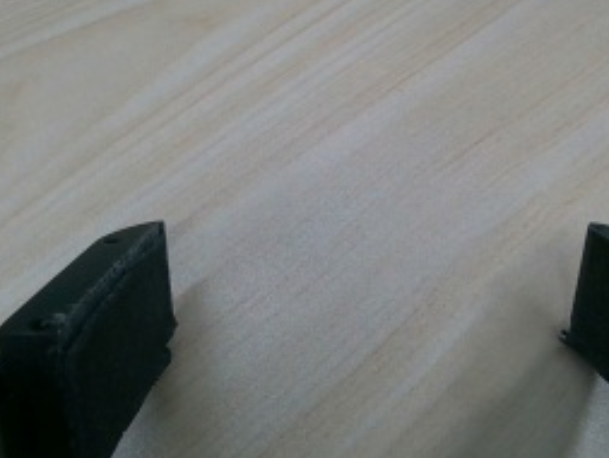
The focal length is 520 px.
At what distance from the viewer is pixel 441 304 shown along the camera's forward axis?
11.1cm

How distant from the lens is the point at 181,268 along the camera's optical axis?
11.7cm

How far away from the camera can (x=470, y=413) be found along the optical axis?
101mm

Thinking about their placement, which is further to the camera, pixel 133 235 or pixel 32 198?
pixel 32 198

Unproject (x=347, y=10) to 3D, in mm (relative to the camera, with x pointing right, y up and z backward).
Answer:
(13, 63, -149)

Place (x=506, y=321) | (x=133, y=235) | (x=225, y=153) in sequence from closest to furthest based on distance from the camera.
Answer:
(x=133, y=235)
(x=506, y=321)
(x=225, y=153)

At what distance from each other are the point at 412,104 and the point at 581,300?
0.064 metres

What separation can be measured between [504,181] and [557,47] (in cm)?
4.9

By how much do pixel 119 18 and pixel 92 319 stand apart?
11.2 centimetres

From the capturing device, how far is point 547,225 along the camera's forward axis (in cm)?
11.8

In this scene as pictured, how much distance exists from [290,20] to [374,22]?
24mm

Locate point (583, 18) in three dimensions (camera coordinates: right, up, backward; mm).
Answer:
(81, 61, -146)

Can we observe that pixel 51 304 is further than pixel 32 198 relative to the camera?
No

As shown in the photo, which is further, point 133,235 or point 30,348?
point 133,235

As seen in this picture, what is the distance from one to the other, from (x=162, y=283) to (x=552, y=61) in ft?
0.386

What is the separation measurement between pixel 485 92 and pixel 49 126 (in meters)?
0.113

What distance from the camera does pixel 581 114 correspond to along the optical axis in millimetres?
131

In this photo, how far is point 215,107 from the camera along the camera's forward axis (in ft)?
0.445

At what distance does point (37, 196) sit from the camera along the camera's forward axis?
12.5 cm

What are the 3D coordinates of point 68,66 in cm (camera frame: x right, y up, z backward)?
(-6.4, 4.4, -14.3)

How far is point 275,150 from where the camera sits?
129 mm

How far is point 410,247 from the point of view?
0.117 meters

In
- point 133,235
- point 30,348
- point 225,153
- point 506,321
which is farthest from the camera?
point 225,153
